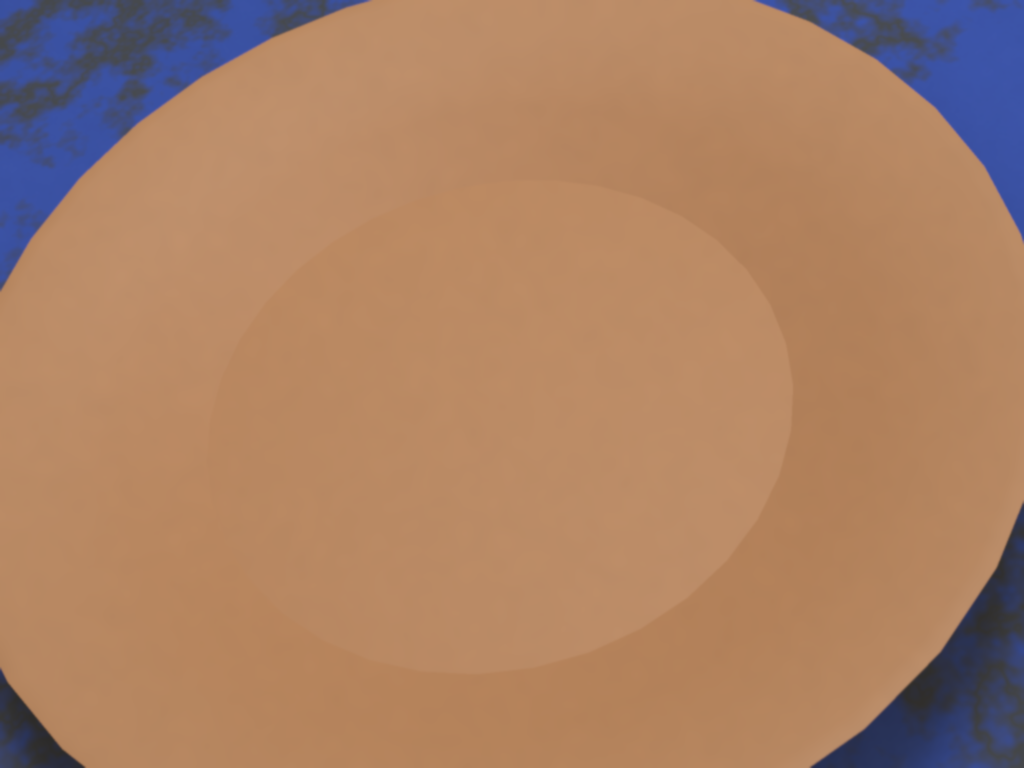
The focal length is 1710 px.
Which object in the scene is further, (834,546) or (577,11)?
(577,11)

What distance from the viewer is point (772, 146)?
1.017ft

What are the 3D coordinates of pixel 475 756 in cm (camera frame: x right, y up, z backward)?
(-0.5, -5.5, -25.2)

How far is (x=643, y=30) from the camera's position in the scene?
325mm

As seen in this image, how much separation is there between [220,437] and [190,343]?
21 millimetres

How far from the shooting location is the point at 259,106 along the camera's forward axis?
0.331m

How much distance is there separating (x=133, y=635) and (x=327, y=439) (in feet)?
0.162

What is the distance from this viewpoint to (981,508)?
25.2cm

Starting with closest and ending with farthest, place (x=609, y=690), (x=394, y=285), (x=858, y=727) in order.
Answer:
(x=858, y=727)
(x=609, y=690)
(x=394, y=285)

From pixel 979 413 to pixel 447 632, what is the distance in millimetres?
90

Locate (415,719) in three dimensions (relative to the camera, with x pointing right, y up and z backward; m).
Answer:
(-0.015, -0.051, -0.260)

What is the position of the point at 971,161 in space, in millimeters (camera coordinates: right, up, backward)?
(78, 38, -289)

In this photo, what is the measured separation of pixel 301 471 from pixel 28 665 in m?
0.057

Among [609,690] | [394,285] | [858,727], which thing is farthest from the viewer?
[394,285]

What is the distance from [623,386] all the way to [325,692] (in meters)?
0.073

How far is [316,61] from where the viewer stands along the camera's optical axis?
33.4 cm

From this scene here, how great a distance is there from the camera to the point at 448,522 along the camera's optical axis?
0.285 metres

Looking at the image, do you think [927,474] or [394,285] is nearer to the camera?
[927,474]

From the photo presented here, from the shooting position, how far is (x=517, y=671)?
0.267 metres

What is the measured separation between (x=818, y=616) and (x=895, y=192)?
0.081 meters

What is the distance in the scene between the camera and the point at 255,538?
0.289 metres

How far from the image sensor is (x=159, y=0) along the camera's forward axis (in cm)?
38.1

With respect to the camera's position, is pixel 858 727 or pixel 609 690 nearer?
pixel 858 727
